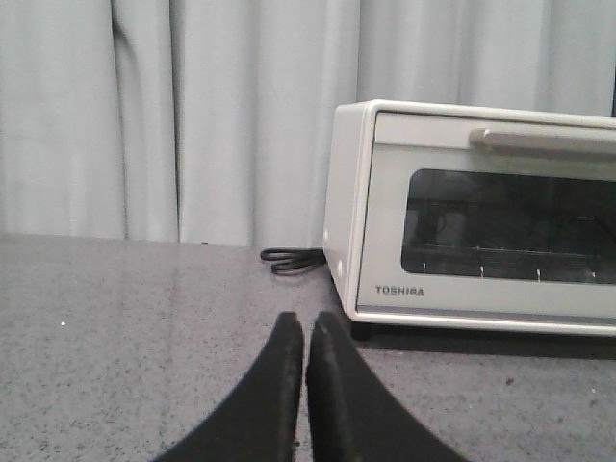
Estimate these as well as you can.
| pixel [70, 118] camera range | 64.0 centimetres. |
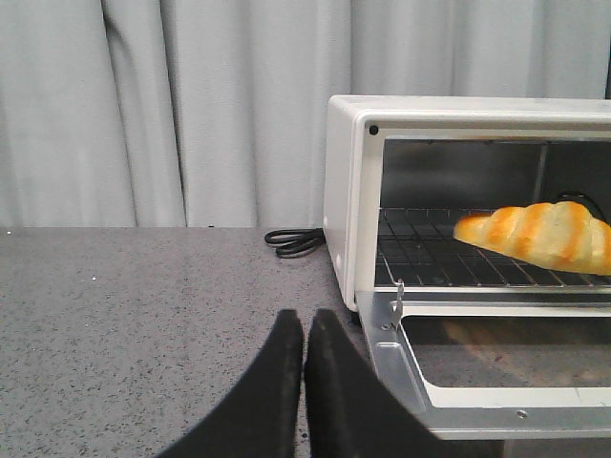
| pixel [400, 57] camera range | 66.2 centimetres. |
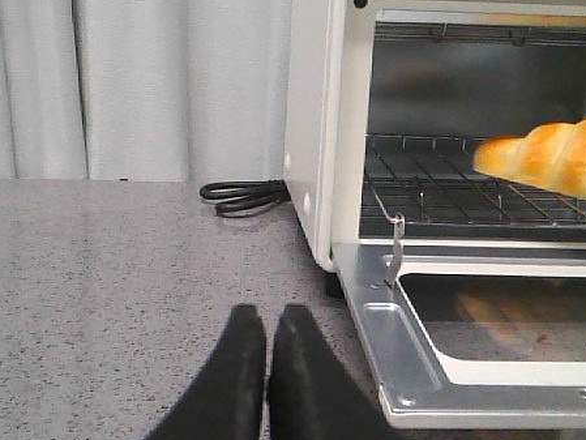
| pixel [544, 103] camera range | 54.7 centimetres. |
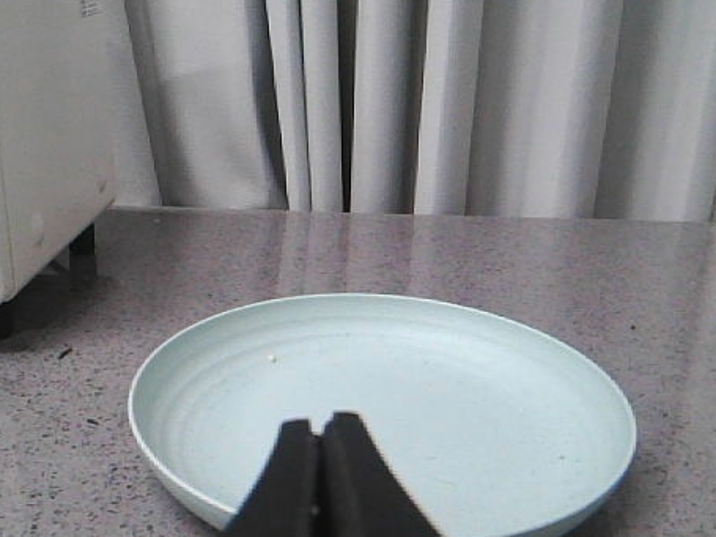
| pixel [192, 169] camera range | 69.8 centimetres. |
